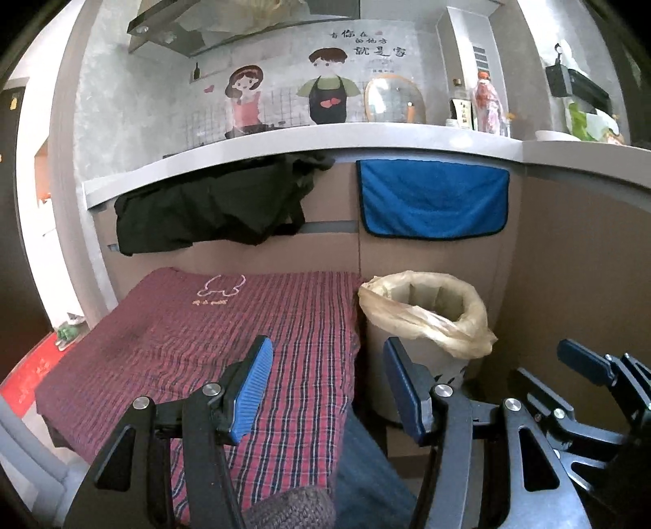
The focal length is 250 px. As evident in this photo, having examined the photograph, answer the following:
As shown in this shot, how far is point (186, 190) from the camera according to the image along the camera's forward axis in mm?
525

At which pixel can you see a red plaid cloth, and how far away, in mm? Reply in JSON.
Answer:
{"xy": [195, 326], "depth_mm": 412}

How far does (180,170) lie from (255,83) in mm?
726

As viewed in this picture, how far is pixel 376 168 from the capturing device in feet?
1.553

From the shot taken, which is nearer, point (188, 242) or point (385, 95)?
point (188, 242)

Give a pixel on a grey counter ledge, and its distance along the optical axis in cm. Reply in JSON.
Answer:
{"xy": [283, 147], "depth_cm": 46.0}

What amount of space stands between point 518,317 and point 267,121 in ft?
3.882

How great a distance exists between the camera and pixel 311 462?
194mm

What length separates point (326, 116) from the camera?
0.914 meters

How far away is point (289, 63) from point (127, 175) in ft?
2.738

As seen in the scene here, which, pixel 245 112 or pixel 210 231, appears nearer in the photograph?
pixel 210 231

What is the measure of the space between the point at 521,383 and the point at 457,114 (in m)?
0.862

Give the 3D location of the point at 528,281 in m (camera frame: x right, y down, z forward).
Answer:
(0.480, 0.014, 0.451)

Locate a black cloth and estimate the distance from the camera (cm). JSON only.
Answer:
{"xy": [212, 212], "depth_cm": 52.0}

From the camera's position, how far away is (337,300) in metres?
0.472

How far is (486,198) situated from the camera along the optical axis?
1.508 ft

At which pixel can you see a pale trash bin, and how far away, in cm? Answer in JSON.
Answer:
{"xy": [427, 346], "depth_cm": 34.8}

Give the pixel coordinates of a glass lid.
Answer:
[393, 102]

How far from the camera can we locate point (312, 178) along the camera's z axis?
46.1cm

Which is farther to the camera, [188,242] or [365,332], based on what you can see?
[188,242]

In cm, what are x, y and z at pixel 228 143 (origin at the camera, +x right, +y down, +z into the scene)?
(-21.3, -28.8, 46.2)

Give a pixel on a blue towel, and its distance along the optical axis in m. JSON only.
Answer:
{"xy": [433, 200], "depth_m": 0.480}

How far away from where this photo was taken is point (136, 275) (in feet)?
2.228
